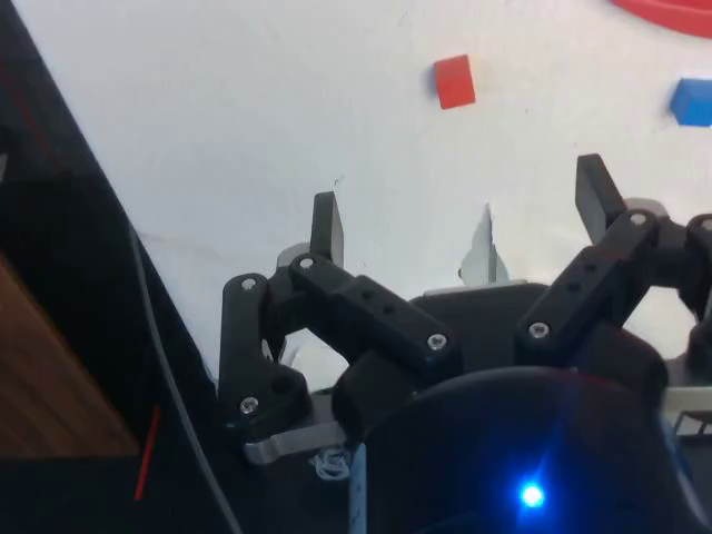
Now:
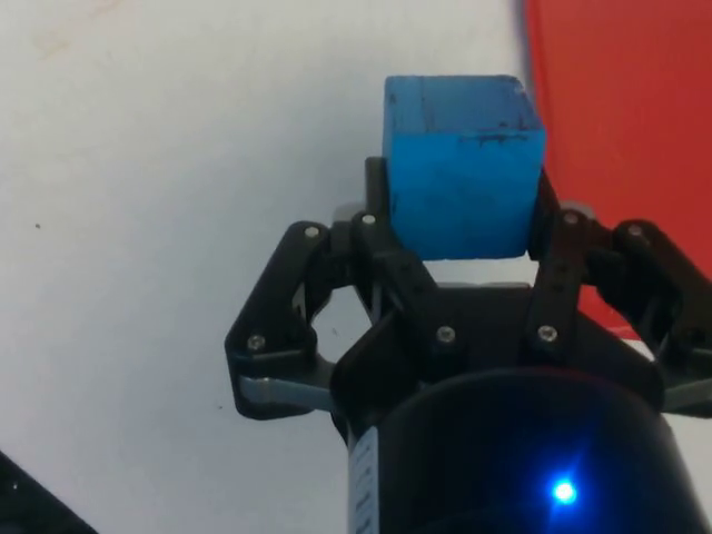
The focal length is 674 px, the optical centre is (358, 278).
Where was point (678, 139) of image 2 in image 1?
out of view
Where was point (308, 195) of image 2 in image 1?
out of view
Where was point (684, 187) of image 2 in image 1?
out of view
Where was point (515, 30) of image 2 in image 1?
out of view
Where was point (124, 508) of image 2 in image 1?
[92, 58]
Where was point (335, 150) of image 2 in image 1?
out of view
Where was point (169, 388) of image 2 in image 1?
out of view
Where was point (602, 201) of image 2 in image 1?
out of view
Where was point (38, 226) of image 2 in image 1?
out of view
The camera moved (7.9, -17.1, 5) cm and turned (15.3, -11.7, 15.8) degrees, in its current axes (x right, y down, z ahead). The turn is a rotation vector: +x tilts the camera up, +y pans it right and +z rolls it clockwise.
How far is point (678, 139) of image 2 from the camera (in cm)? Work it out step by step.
Match in image 1: out of view, so can't triangulate
Depth ~ 39.9 cm
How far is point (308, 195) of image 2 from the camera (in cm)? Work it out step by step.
Match in image 1: out of view, so can't triangulate
Depth ~ 41.8 cm
